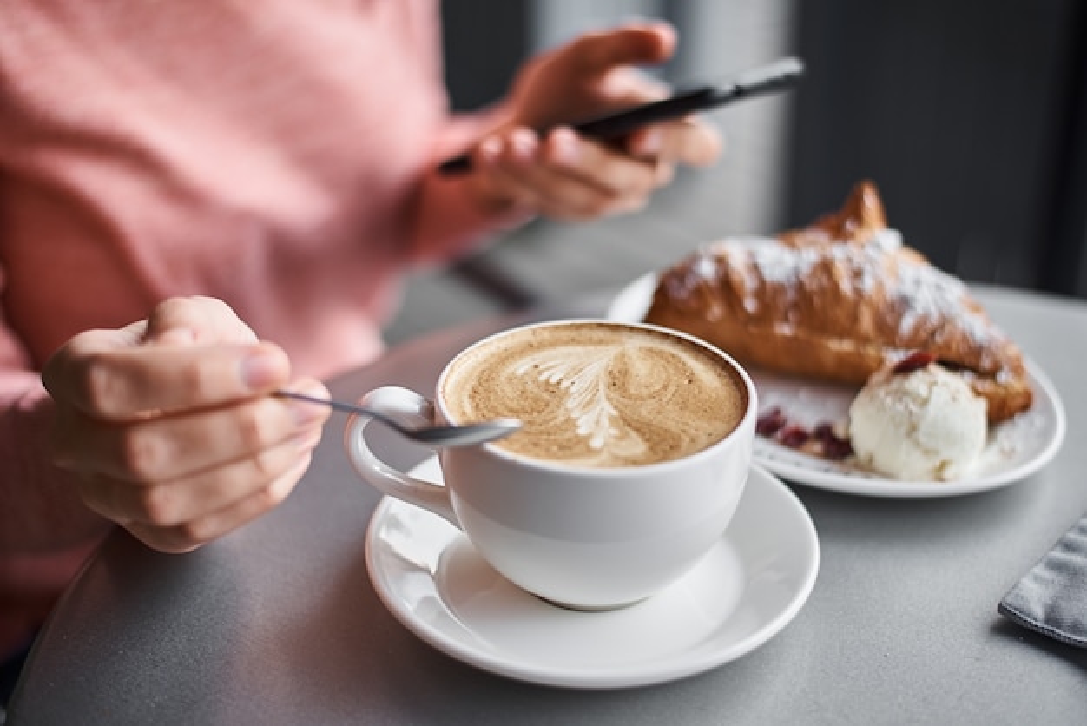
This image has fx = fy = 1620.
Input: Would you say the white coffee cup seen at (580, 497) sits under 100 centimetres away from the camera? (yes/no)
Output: yes
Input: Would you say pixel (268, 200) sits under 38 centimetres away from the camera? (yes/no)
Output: no
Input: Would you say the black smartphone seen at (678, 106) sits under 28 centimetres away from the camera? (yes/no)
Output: no
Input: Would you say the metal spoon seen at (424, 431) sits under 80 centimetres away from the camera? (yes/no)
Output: yes
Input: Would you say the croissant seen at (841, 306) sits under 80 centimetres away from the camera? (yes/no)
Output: yes
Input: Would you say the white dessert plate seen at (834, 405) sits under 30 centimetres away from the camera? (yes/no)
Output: no
